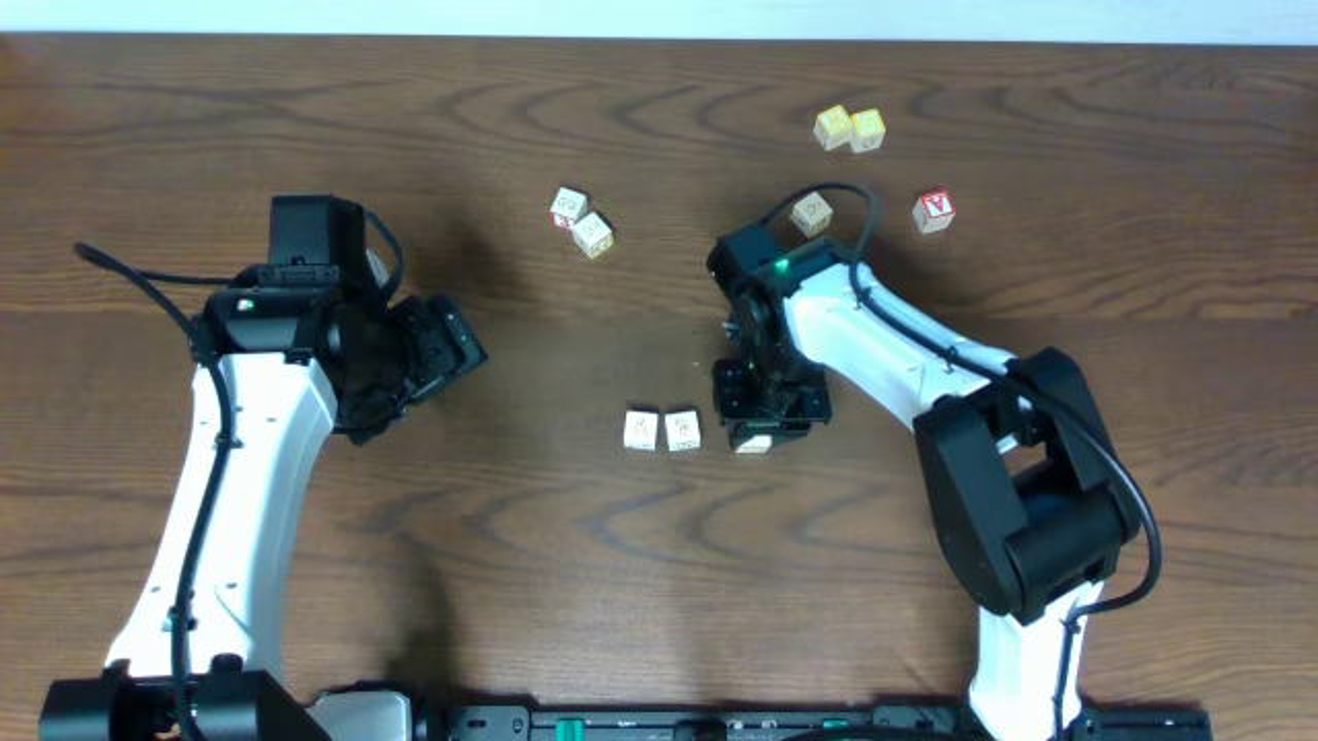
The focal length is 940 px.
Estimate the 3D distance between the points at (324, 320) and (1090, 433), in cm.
43.1
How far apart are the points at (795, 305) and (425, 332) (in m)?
0.275
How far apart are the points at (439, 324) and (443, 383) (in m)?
0.047
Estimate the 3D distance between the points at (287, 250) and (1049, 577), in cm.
49.2
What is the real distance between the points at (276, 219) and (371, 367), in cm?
11.4
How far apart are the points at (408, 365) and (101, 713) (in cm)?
33.6
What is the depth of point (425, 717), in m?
0.697
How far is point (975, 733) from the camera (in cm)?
71.4
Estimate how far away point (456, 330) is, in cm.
72.0
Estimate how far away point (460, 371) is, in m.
0.716
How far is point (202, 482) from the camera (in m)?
0.462
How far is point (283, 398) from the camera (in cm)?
49.6
